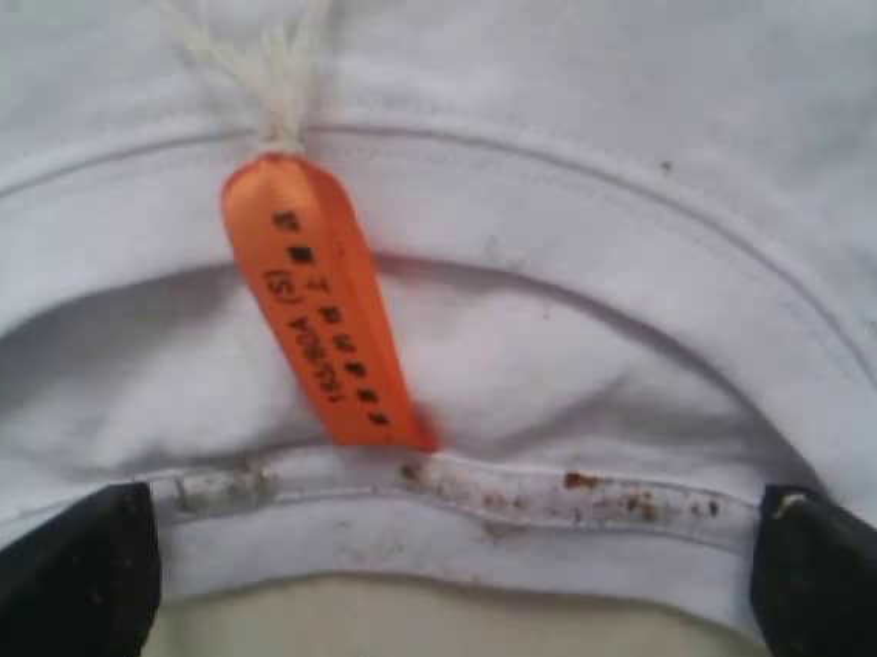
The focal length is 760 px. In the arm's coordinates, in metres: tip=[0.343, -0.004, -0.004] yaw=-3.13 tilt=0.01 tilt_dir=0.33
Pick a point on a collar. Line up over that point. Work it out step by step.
Collar: at (611, 526)
Where the gripper would land: (464, 502)
Error right in the picture ≈ 0.026 m
Error up in the picture ≈ -0.004 m
Picture right, in the arm's axes = (cos(yaw), sin(yaw)) = (cos(-3.13), sin(-3.13)) = (-1.000, -0.012)
Picture up, in the arm's axes = (-sin(yaw), cos(yaw)) = (0.012, -1.000)
Move = error right × picture right + error up × picture up = 0.026 × (-1.000, -0.012) + (-0.004) × (0.012, -1.000) = (-0.026, 0.004) m
Target = tip + move = (0.343, -0.004) + (-0.026, 0.004) = (0.317, 0.000) m
Length of the move = √((-0.026)² + 0.004²) = 0.026 m
Lined up to begin with (within 0.02 m)? 0.026 ≥ 0.02, so no
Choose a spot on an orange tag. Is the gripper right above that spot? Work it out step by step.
Orange tag: at (325, 309)
Where the gripper would land: (464, 502)
Error right in the picture ≈ -0.020 m
Error up in the picture ≈ 0.037 m
Picture right, in the arm's axes = (cos(yaw), sin(yaw)) = (cos(-3.13), sin(-3.13)) = (-1.000, -0.012)
Picture up, in the arm's axes = (-sin(yaw), cos(yaw)) = (0.012, -1.000)
Move = error right × picture right + error up × picture up = -0.020 × (-1.000, -0.012) + 0.037 × (0.012, -1.000) = (0.020, -0.037) m
Target = tip + move = (0.343, -0.004) + (0.020, -0.037) = (0.363, -0.041) m
Length of the move = √(0.020² + (-0.037)²) = 0.042 m
Lined up (within 0.02 m)? 0.042 ≥ 0.02, so no
